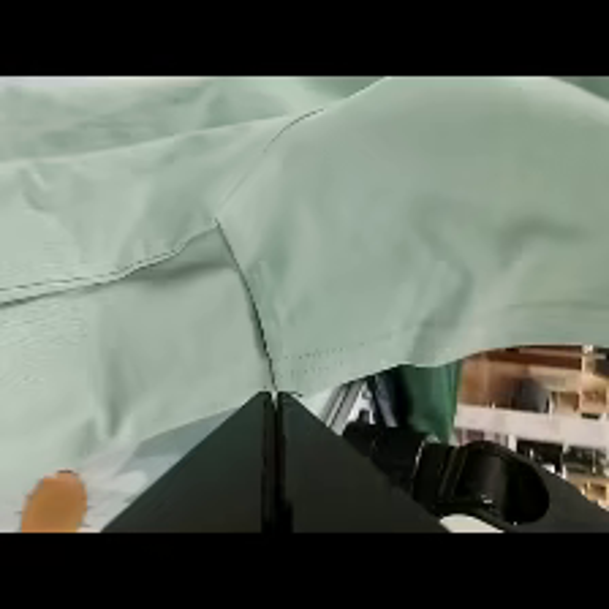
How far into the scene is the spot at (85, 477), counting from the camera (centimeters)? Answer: About 30.1cm from the camera.
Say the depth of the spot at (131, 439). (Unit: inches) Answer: Depth: 12.9in.
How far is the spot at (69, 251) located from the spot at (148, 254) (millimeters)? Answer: About 51mm.
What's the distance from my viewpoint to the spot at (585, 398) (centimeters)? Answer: Estimated at 321.0cm.
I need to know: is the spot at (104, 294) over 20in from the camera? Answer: no
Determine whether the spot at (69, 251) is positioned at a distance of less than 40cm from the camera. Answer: yes
